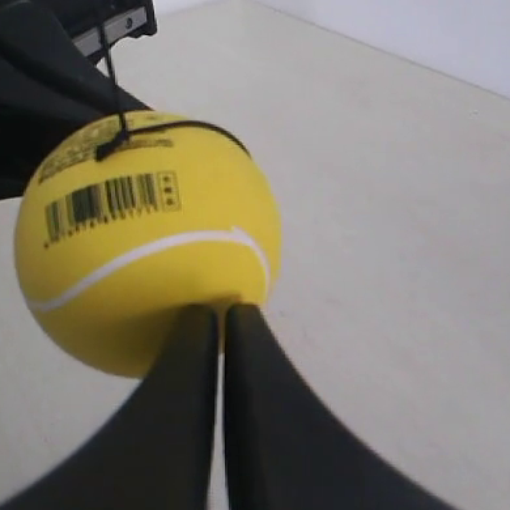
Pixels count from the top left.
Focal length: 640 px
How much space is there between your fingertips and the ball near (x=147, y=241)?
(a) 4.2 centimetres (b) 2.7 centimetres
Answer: b
